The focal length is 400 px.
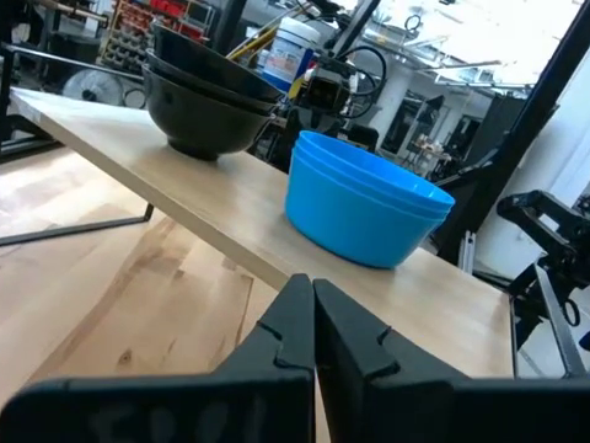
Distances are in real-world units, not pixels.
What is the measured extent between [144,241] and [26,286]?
5.55 inches

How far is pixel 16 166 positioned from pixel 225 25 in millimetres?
507

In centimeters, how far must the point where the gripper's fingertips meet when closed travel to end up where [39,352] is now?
24.3

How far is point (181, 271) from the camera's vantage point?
42.2 cm

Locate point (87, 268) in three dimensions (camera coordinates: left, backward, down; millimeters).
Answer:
(192, -359, 44)

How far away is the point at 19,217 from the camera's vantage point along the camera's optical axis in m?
0.37

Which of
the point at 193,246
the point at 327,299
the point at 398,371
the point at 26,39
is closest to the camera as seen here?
the point at 398,371

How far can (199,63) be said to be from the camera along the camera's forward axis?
0.31 meters

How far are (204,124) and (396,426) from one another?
309 mm

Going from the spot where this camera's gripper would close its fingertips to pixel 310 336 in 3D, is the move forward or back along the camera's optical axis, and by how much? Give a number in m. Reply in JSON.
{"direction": "back", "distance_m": 0.038}

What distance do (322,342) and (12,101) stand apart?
12.53 inches

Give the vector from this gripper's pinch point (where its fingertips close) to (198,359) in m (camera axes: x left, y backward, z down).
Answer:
(0.084, -0.209, 0.092)

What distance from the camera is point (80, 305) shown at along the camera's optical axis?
31.6cm

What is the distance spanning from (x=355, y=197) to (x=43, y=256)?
28.2 centimetres

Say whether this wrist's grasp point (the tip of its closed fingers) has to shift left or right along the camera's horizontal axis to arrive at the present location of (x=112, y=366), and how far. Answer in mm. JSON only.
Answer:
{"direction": "left", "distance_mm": 138}

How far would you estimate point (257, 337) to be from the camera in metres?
0.07

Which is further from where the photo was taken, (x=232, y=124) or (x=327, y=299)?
(x=232, y=124)

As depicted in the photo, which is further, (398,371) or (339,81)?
(339,81)

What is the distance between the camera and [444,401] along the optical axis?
0.04 m

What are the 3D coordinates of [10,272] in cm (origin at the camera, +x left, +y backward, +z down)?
(23.1, -31.1, 4.1)

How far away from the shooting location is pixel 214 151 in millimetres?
352

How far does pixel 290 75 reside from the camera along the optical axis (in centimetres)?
74.6

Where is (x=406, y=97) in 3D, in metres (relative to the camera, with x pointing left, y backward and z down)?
(-0.608, -2.213, -0.679)

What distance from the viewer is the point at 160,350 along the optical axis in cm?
31.1

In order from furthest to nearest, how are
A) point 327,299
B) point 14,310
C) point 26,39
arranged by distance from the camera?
1. point 26,39
2. point 14,310
3. point 327,299

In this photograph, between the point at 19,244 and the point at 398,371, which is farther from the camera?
the point at 19,244

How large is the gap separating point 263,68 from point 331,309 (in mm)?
748
